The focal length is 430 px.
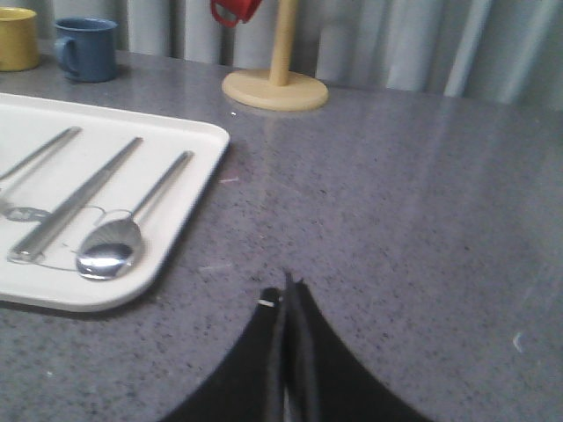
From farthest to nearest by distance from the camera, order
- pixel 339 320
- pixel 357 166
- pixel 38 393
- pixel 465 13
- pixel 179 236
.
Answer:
pixel 465 13
pixel 357 166
pixel 179 236
pixel 339 320
pixel 38 393

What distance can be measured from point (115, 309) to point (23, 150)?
0.731ft

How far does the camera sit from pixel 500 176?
1.472 ft

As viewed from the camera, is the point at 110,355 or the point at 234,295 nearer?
the point at 110,355

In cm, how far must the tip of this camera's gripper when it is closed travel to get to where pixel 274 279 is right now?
16.7

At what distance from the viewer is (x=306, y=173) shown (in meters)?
0.411

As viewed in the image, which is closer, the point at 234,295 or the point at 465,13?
the point at 234,295

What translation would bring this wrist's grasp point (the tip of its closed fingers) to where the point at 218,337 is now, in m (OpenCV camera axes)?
(-0.036, 0.043, 0.122)

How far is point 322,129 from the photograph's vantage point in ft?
1.664

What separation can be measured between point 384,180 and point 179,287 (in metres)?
0.232

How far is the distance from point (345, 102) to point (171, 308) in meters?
0.429

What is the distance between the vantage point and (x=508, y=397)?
0.737ft

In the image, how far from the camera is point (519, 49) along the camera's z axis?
0.639m

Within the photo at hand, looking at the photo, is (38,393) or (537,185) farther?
(537,185)

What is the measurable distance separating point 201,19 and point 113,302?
57.3cm

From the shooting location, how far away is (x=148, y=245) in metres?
0.296

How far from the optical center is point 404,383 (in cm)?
22.5

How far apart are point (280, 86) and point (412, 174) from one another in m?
0.246

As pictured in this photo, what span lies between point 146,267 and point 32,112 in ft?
0.946

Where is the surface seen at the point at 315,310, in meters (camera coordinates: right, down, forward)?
(0.008, 0.025, 0.098)

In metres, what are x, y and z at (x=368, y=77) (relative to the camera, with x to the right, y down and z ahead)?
(0.141, -0.195, 0.687)

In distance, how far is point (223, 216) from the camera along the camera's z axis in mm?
336

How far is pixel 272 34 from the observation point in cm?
69.2

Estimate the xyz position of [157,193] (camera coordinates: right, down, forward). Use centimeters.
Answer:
(-9.8, -0.6, 35.2)

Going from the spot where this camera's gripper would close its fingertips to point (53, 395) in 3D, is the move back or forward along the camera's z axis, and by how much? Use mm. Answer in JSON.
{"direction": "forward", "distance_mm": 85}

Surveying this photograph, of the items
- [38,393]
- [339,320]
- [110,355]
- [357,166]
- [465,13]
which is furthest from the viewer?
[465,13]

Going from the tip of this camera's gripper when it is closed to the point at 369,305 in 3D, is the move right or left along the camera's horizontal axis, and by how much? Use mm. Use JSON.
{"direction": "right", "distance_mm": 53}
